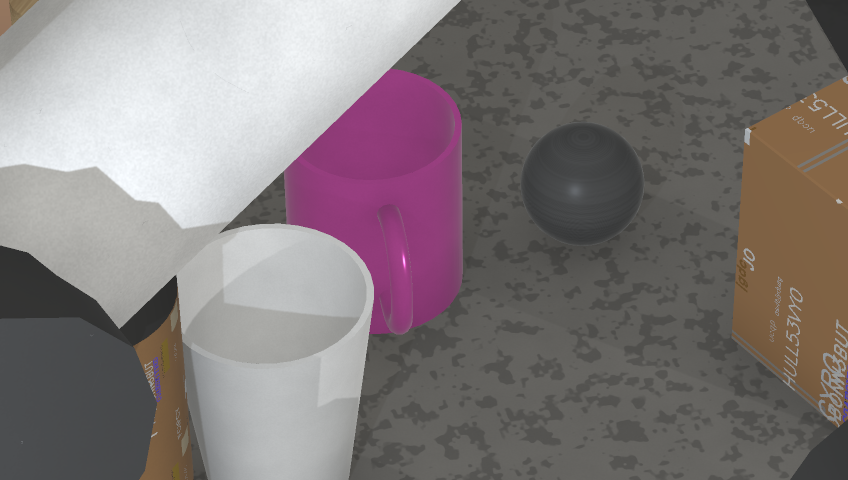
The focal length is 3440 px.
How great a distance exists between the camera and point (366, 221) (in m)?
1.520

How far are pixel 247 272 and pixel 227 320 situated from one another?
0.080ft

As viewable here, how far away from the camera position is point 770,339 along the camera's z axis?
1.533 m

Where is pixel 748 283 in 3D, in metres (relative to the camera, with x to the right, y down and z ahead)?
(0.144, 0.019, 1.528)

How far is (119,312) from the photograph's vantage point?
857mm

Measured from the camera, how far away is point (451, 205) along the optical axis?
1.542m

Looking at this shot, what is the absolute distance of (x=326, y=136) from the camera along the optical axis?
5.181 ft

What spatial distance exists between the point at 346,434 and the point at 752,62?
1.173ft

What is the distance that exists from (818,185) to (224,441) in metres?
0.272

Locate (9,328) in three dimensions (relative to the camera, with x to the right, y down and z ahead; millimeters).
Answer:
(-97, 21, 806)

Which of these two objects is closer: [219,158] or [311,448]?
[219,158]

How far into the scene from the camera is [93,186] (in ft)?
2.743

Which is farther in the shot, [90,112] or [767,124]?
[767,124]

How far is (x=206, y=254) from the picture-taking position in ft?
4.777

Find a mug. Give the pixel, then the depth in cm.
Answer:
[395, 211], 151.0 cm

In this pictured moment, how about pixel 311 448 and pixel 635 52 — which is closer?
pixel 311 448

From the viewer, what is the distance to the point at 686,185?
5.378 feet

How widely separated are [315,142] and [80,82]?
0.739m
